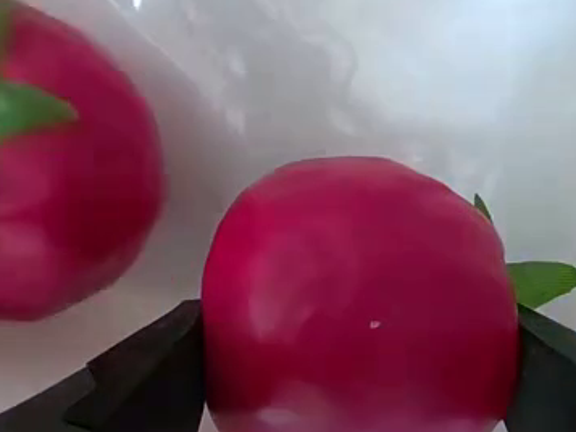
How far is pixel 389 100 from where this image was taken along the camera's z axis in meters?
0.151

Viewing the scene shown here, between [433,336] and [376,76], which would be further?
[376,76]

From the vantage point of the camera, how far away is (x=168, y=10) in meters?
0.144

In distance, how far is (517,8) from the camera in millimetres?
144

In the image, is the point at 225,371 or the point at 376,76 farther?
the point at 376,76

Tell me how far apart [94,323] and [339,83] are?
106mm

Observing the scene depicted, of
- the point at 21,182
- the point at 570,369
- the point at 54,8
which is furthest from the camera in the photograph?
the point at 54,8

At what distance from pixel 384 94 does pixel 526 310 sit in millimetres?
76

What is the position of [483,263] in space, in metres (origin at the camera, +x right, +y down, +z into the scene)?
(0.033, 0.008, 0.087)

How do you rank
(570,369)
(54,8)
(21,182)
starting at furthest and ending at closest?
1. (54,8)
2. (21,182)
3. (570,369)

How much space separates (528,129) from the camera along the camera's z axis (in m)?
0.153

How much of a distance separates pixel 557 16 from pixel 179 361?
5.37 inches

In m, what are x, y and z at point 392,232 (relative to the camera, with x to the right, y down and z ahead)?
(0.017, 0.003, 0.085)

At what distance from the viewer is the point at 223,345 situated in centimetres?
8.8

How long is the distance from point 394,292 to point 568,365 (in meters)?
0.027

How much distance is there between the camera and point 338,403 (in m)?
0.081

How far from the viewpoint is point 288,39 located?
14.6 centimetres

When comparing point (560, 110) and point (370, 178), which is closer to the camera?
point (370, 178)

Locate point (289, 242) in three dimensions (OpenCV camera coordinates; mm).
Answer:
(0, 4, 86)

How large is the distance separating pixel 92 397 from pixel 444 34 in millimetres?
129

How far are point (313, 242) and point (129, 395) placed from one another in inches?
1.41

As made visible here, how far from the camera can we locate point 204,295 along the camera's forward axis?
0.095m

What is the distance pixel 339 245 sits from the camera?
84 mm
